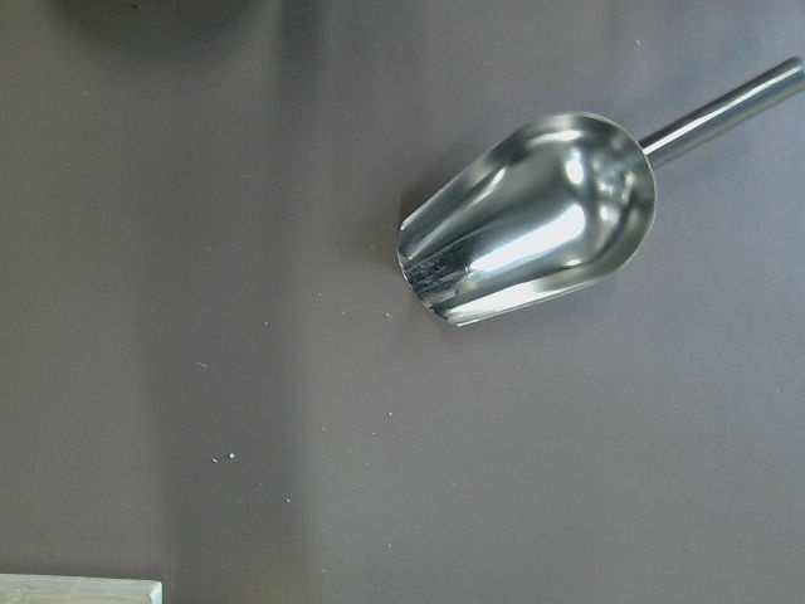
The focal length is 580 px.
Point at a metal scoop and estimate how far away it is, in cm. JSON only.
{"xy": [551, 208], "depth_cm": 33.3}
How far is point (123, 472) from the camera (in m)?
0.36
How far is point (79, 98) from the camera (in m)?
0.34
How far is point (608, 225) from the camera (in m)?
0.33
